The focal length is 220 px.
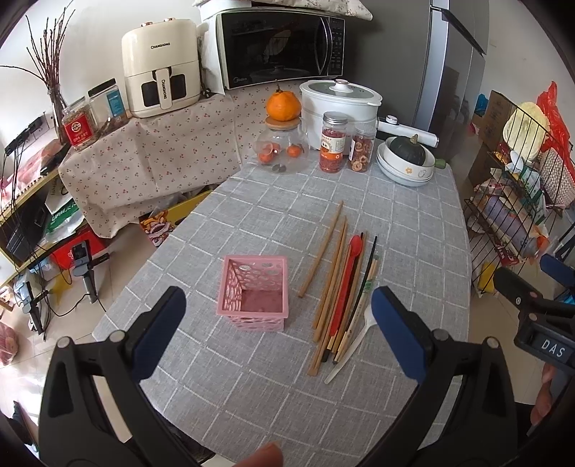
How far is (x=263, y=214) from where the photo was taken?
1.464 ft

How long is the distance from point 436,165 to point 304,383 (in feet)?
1.969

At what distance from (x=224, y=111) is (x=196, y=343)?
61.1 centimetres

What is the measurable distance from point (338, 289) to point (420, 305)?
15.4cm

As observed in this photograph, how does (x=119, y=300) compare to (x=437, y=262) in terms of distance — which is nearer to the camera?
(x=119, y=300)

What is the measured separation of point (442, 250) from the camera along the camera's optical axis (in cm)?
37.1

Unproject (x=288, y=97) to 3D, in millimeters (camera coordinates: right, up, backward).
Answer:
(24, 282, -426)

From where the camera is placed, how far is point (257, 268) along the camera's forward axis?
0.278m

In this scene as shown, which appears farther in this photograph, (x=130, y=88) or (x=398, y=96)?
(x=398, y=96)

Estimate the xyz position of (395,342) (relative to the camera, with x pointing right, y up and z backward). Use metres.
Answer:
(0.052, -0.051, -0.077)

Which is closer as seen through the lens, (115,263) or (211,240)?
(211,240)

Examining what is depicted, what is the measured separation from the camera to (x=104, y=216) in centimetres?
56.5

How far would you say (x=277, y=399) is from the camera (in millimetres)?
228

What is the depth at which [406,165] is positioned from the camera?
17.89 inches

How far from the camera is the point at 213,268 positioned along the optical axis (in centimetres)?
36.5

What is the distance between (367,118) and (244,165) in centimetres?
34.8

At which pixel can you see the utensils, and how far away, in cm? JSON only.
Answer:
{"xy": [341, 287], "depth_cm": 33.2}

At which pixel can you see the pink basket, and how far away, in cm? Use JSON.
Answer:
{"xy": [253, 293], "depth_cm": 33.0}

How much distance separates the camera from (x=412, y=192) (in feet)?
1.595
